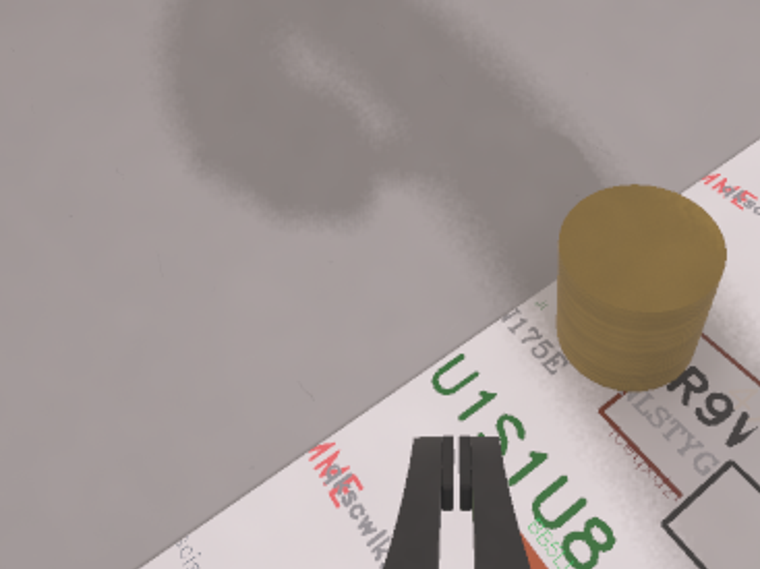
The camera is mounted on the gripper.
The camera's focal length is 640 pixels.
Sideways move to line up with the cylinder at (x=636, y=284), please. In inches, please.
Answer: right by 2.0
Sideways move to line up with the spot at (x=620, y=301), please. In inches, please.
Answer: right by 1.8
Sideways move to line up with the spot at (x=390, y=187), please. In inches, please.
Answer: left by 1.1
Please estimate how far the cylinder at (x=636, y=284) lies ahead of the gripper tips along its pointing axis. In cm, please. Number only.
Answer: 6.4
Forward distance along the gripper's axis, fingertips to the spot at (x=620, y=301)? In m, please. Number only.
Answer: 0.060
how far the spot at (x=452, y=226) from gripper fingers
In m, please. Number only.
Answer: 0.150
